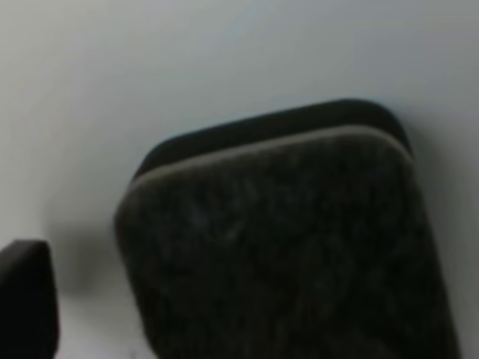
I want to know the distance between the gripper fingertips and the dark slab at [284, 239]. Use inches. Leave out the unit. 0.9
